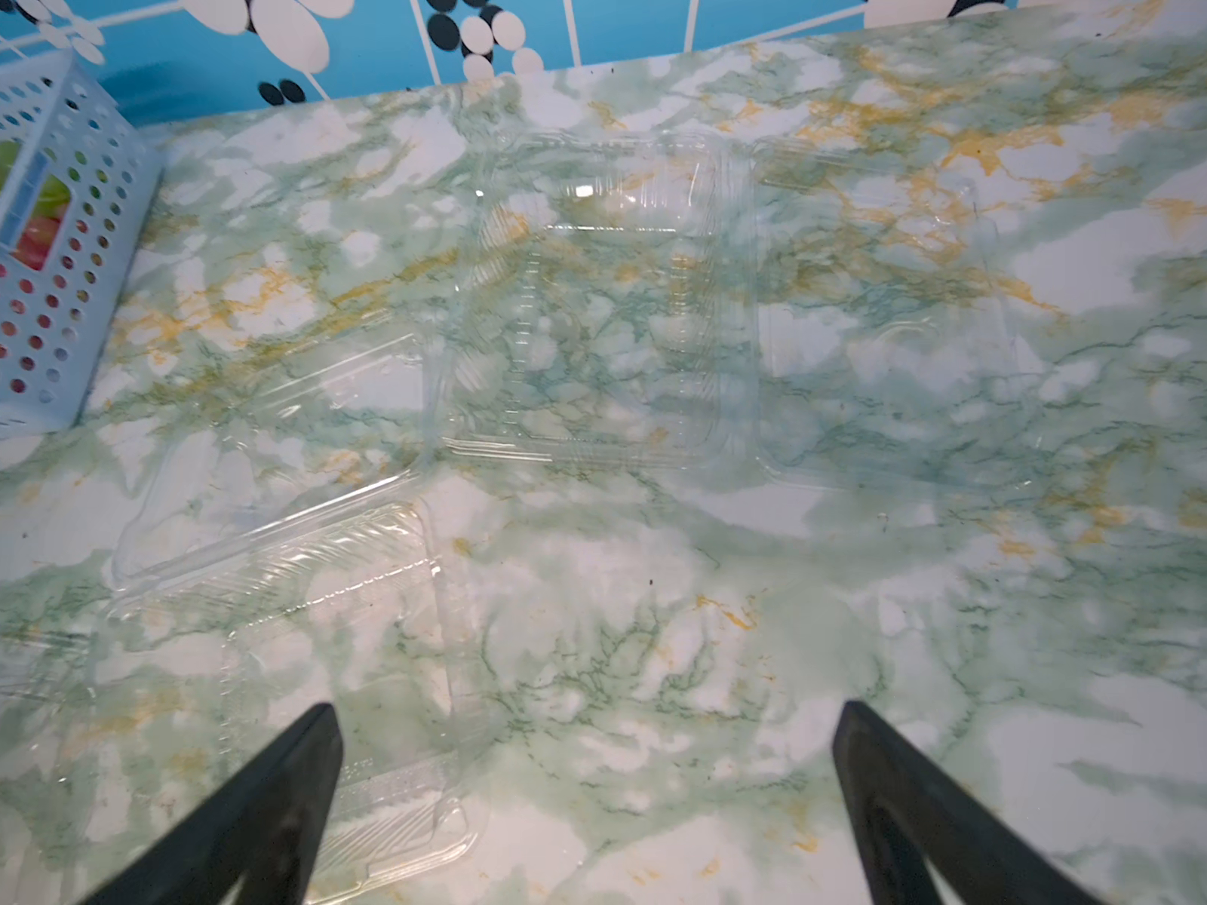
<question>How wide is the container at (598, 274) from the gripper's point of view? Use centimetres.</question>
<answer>16.6 cm</answer>
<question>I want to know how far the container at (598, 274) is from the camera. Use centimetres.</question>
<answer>30.9 cm</answer>
